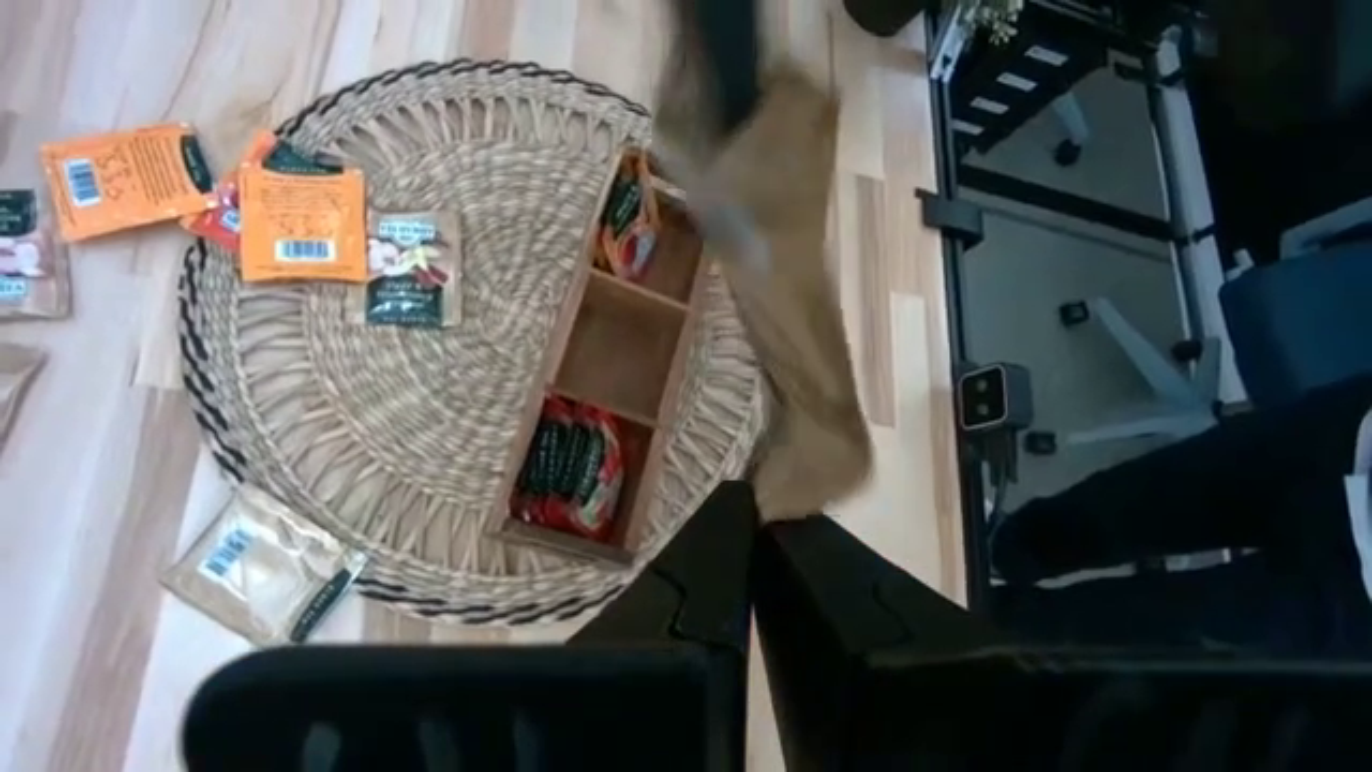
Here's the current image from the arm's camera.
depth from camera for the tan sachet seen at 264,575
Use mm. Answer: Around 362 mm.
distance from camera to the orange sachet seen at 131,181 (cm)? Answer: The camera is 38.6 cm from the orange sachet seen at 131,181.
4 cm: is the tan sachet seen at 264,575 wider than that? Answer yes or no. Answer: Yes
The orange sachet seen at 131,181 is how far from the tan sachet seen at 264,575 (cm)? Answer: roughly 23.4 cm
